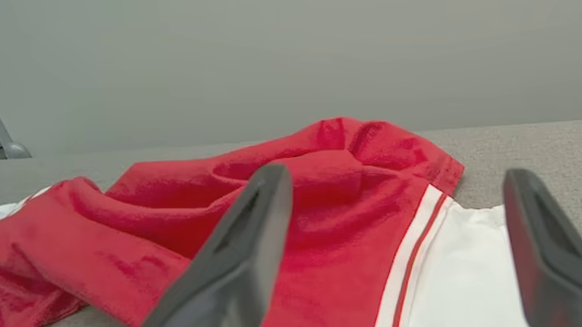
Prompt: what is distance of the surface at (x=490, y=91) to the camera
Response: 62 centimeters

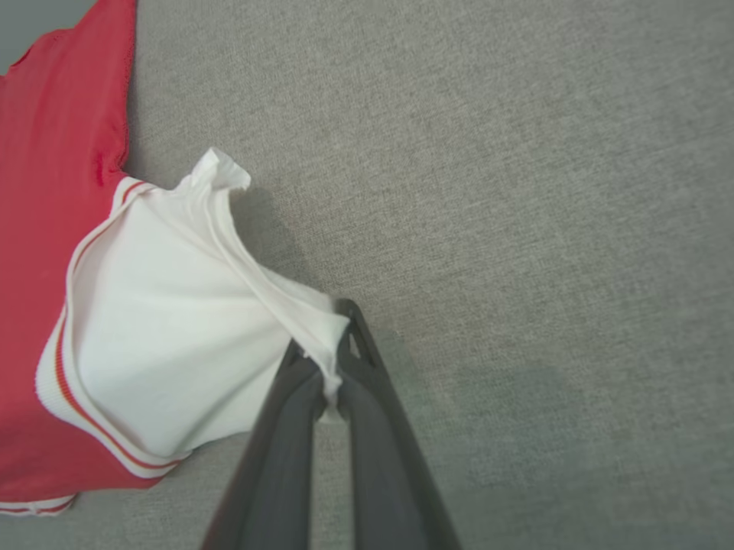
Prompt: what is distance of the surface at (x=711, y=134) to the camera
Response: 14 centimeters

